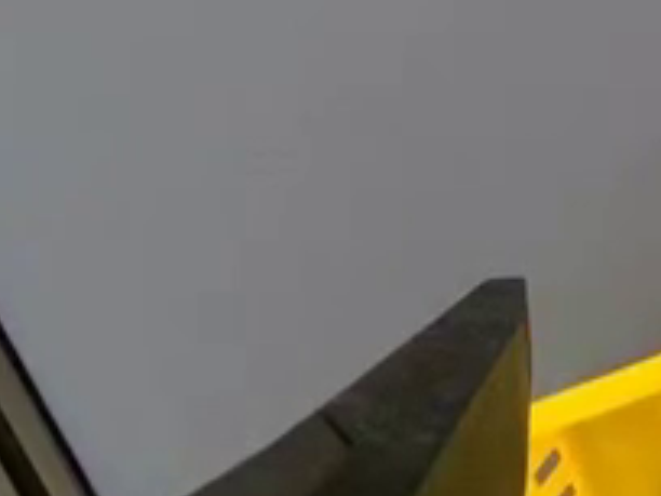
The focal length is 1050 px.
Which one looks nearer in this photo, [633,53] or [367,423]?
[367,423]

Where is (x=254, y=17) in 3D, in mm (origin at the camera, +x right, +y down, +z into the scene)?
(-15, -46, 218)

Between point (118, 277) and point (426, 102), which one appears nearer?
point (426, 102)

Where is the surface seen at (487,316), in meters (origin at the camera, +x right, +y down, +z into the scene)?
(0.014, 0.006, 0.093)

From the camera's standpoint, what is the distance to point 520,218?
0.21 m

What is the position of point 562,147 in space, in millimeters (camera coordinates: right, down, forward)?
(44, -19, 200)

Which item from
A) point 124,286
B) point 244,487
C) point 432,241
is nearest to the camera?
point 244,487

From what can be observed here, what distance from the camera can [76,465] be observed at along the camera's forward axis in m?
0.25

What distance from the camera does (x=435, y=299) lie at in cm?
21.5

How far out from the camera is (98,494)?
0.817 ft

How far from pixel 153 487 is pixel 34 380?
3.4 cm

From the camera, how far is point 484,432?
0.08 m

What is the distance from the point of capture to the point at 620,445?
0.20 metres

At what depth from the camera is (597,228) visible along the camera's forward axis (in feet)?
0.66

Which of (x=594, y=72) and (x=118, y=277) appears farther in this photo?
(x=118, y=277)

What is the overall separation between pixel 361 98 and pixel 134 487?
0.10 metres

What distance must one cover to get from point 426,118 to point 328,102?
0.79 inches

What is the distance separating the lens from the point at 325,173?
0.717ft

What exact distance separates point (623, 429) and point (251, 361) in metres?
0.08

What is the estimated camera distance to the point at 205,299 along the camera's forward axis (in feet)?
0.76

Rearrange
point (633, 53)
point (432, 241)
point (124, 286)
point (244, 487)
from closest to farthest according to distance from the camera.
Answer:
1. point (244, 487)
2. point (633, 53)
3. point (432, 241)
4. point (124, 286)

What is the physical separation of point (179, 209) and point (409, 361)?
152 millimetres
